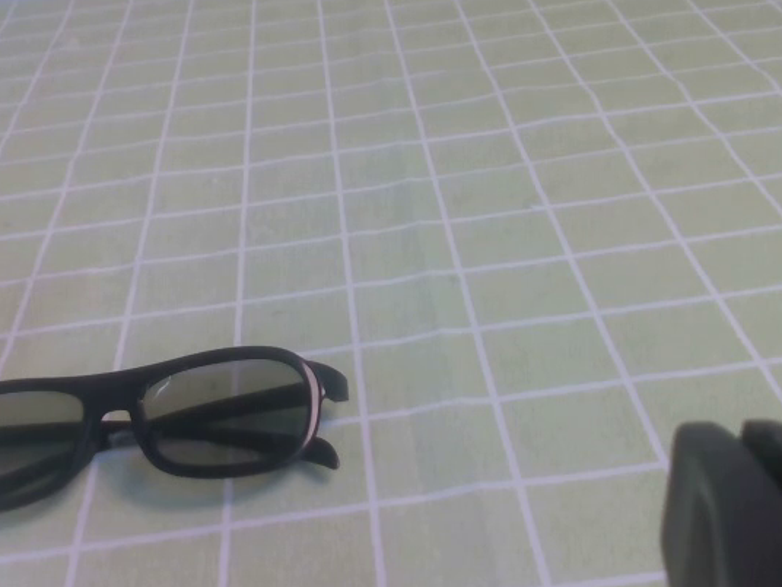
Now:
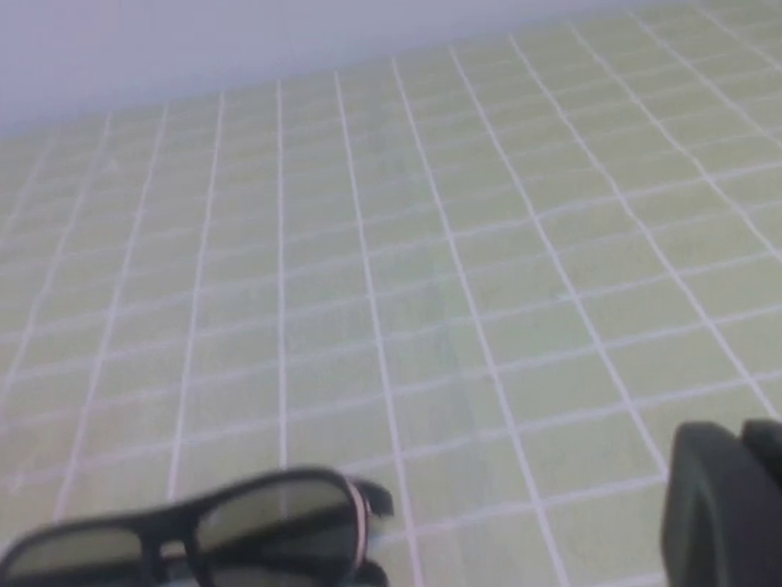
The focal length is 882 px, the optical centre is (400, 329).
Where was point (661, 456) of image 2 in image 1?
[622, 363]
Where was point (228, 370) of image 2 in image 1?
[184, 252]
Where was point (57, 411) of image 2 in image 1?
[1, 280]
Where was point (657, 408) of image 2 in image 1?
[623, 316]
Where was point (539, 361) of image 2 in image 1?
[507, 265]
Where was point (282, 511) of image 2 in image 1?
[233, 387]
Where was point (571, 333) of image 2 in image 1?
[541, 241]
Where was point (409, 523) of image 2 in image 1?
[363, 409]
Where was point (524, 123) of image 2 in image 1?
[509, 36]
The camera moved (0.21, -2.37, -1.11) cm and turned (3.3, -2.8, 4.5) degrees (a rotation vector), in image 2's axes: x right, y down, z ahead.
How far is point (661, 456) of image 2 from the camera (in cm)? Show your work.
Same point in image 1: (622, 363)
Lens distortion: small
Corrected for the turn = (622, 363) rotated by (-3.3, 2.8, -4.5) degrees = (673, 395)
Shift in y = 395 − 456 = -61 px
Pixels from centre = 395 − 329 = 66 px
Depth = (focal length × move down − pixels from centre × move ahead) / shift = (882 × (-2.37) − 66 × (-1.11)) / (-61) = (-2090.34 − (-73.26)) / (-61) = -2017.08 / (-61) = 33.1 cm
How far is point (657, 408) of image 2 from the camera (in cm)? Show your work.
Same point in image 1: (623, 316)
Lens distortion: small
Corrected for the turn = (623, 316) rotated by (-3.3, 2.8, -4.5) degrees = (670, 348)
Shift in y = 348 − 408 = -60 px
Pixels from centre = 348 − 329 = 19 px
Depth = (focal length × move down − pixels from centre × move ahead) / shift = (882 × (-2.37) − 19 × (-1.11)) / (-60) = (-2090.34 − (-21.09)) / (-60) = -2069.25 / (-60) = 34.5 cm
